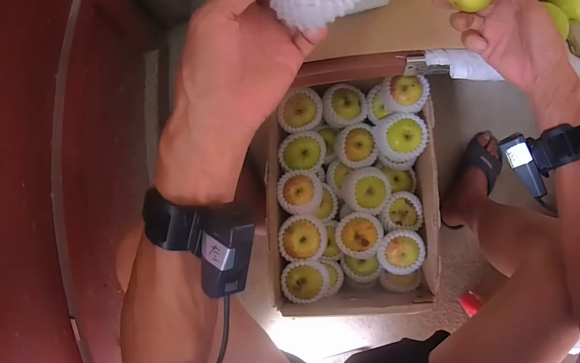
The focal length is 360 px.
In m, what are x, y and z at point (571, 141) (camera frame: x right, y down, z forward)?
(0.243, -0.047, 0.241)

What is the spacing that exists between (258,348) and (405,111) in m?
0.42

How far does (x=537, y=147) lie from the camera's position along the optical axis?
0.936 ft

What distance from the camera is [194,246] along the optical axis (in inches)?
9.46

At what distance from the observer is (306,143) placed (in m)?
0.61

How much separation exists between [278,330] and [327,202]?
1.116ft

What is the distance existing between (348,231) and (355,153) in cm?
13.7

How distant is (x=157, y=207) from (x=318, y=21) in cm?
16.5

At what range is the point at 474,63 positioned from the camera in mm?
382

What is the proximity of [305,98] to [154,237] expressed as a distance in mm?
420

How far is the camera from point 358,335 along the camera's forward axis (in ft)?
2.43

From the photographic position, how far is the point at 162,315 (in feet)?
0.82

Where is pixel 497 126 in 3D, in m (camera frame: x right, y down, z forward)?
(0.511, -0.156, 0.780)

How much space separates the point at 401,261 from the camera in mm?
553

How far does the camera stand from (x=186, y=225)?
0.786 ft

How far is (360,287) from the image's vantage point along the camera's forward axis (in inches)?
25.70

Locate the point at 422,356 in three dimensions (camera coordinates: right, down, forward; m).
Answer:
(0.201, 0.274, 0.478)

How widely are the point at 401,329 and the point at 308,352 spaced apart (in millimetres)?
223
